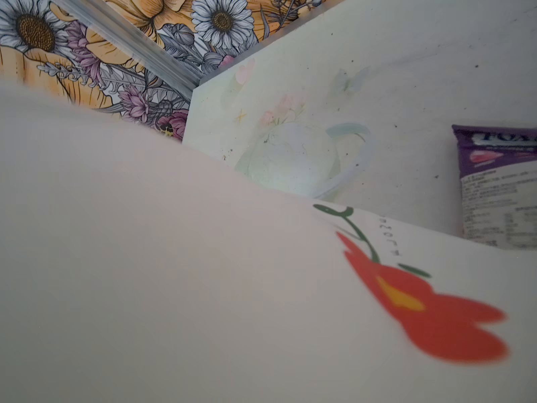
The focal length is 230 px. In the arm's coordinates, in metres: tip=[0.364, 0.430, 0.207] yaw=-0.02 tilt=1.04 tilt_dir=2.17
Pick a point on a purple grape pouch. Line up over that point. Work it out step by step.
Purple grape pouch: at (493, 161)
Spot straight below the gripper: (367, 311)
Gap right in the image ≈ 0.109 m
Gap up in the image ≈ 0.103 m
Image right, in the arm's axes = (cos(yaw), sin(yaw)) = (cos(-0.02), sin(-0.02)) = (1.000, -0.020)
Image up, in the arm's axes = (-sin(yaw), cos(yaw)) = (0.020, 1.000)
Move = gap right × image right + gap up × image up = 0.109 × (1.000, -0.020) + 0.103 × (0.020, 1.000) = (0.111, 0.101) m
New position = tip + move = (0.364, 0.430) + (0.111, 0.101) = (0.475, 0.531) m
Length of the move = √(0.111² + 0.101²) = 0.150 m
Lined up before the move (within 0.02 m)? 0.150 ≥ 0.02, so no
